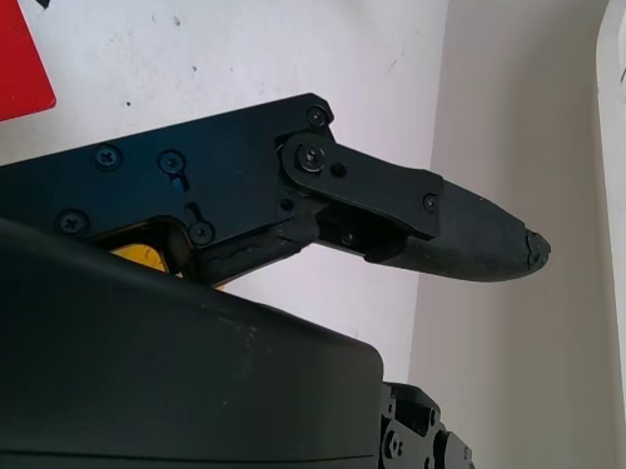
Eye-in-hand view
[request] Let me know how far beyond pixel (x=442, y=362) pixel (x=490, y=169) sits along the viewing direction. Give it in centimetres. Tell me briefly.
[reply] Measured from the camera, pixel (x=490, y=169) sits behind pixel (x=442, y=362) by 12.4cm.
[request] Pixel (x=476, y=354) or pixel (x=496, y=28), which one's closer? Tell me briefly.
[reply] Of pixel (x=496, y=28) and pixel (x=476, y=354), the one in front from the camera's view is pixel (x=476, y=354).
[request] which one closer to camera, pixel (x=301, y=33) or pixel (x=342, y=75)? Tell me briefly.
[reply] Checking pixel (x=301, y=33) against pixel (x=342, y=75), the one with less depth is pixel (x=301, y=33).
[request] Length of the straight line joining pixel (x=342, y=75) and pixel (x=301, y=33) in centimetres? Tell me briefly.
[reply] The segment joining pixel (x=342, y=75) and pixel (x=301, y=33) has a length of 8.4cm.
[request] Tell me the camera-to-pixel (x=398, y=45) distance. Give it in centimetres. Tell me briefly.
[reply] The depth of pixel (x=398, y=45) is 62.9cm.
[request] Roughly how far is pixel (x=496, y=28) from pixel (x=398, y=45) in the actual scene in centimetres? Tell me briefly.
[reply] Straight-line distance, pixel (x=496, y=28) to pixel (x=398, y=45): 36.3cm.
